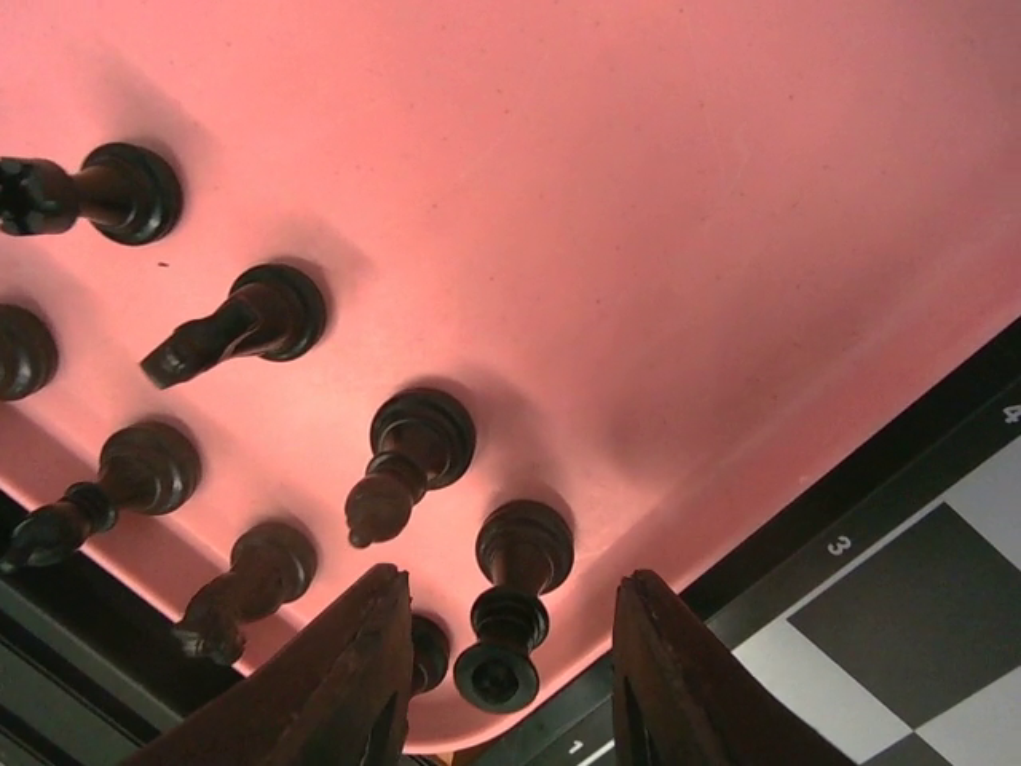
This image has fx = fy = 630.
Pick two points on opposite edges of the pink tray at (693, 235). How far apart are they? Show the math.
Physical size ≈ 16.2 cm
Edges: (63, 350), (972, 350)
Size in the image = 972 − 63 = 909 px
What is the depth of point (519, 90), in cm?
9.9
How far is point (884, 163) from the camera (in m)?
0.094
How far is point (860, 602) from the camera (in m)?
0.103
